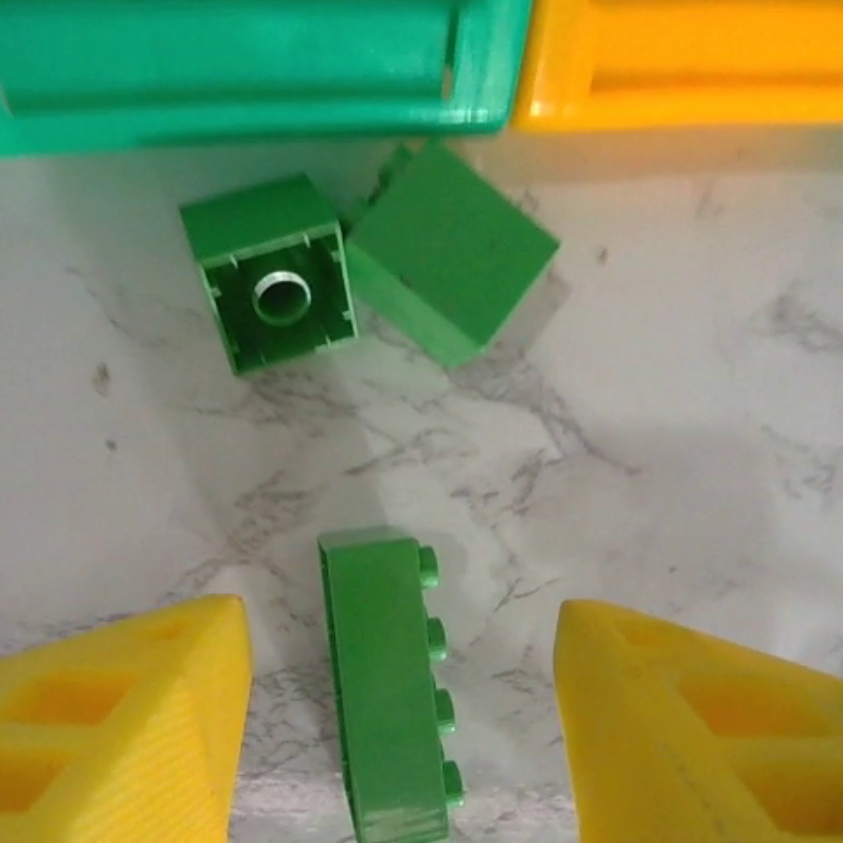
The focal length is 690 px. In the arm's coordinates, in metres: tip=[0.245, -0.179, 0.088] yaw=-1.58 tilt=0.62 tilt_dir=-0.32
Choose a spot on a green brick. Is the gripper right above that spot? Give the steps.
Green brick: at (267, 241)
Spot straight below the gripper: (353, 578)
Offset right in the image ≈ -0.019 m
Offset up in the image ≈ 0.069 m
Image right, in the arm's axes = (cos(yaw), sin(yaw)) = (cos(-1.58), sin(-1.58)) = (-0.009, -1.000)
Image up, in the arm's axes = (-sin(yaw), cos(yaw)) = (1.000, -0.009)
Move = offset right × image right + offset up × image up = -0.019 × (-0.009, -1.000) + 0.069 × (1.000, -0.009) = (0.069, 0.018) m
Target = tip + move = (0.245, -0.179) + (0.069, 0.018) = (0.314, -0.161) m
Length of the move = √(0.069² + 0.018²) = 0.071 m
Lined up (within 0.02 m)? 0.071 ≥ 0.02, so no
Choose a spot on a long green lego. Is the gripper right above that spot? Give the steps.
Long green lego: at (392, 710)
Spot straight below the gripper: (353, 578)
Offset right in the image ≈ 0.008 m
Offset up in the image ≈ -0.028 m
Image right, in the arm's axes = (cos(yaw), sin(yaw)) = (cos(-1.58), sin(-1.58)) = (-0.009, -1.000)
Image up, in the arm's axes = (-sin(yaw), cos(yaw)) = (1.000, -0.009)
Move = offset right × image right + offset up × image up = 0.008 × (-0.009, -1.000) + (-0.028) × (1.000, -0.009) = (-0.028, -0.008) m
Target = tip + move = (0.245, -0.179) + (-0.028, -0.008) = (0.217, -0.187) m
Length of the move = √((-0.028)² + (-0.008)²) = 0.029 m
Lined up (within 0.02 m)? 0.029 ≥ 0.02, so no
